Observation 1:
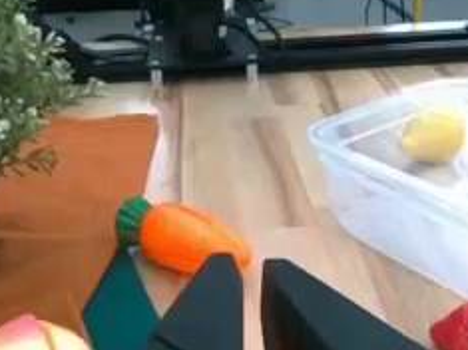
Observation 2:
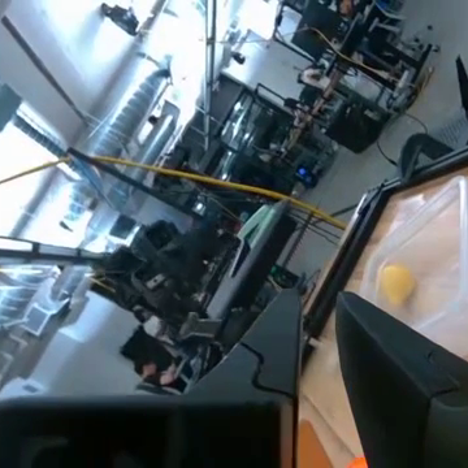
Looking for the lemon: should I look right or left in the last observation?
right
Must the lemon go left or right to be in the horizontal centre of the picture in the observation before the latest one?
left
